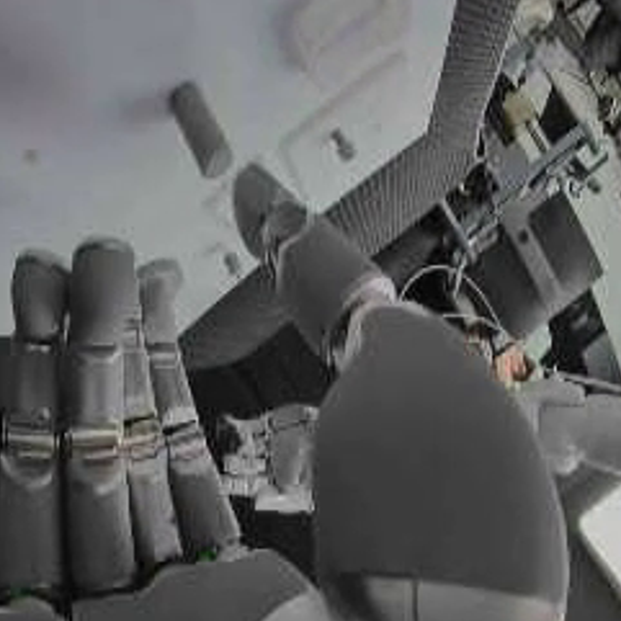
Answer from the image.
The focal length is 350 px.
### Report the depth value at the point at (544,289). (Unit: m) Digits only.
1.142

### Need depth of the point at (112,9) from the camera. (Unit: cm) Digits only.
9.6

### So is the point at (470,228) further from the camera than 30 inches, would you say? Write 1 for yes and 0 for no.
1

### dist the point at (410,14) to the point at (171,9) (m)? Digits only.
0.173

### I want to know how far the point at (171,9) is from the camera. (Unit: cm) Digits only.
11.5

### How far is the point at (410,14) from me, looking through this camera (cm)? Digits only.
21.2

